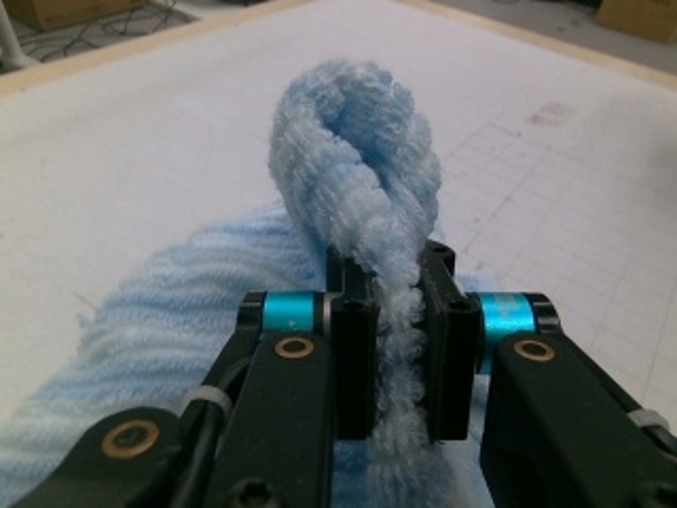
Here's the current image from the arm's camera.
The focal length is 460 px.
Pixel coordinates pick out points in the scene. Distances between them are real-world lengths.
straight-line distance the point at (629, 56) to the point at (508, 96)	100.4 inches
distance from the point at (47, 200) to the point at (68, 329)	3.6 inches
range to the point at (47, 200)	9.5 inches
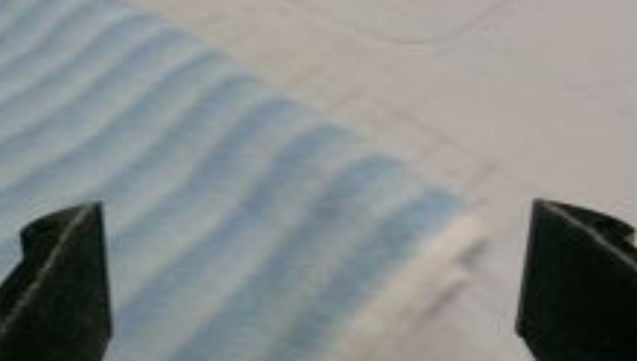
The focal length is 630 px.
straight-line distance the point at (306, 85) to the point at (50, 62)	3.8 inches
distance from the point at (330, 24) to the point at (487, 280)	5.5 inches
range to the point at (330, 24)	10.9 inches
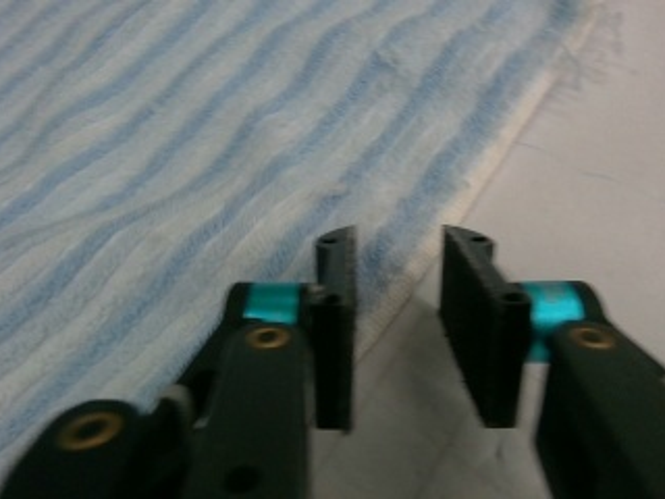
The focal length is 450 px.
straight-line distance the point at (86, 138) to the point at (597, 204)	6.1 inches
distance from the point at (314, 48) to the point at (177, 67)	1.9 inches
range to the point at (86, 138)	5.9 inches
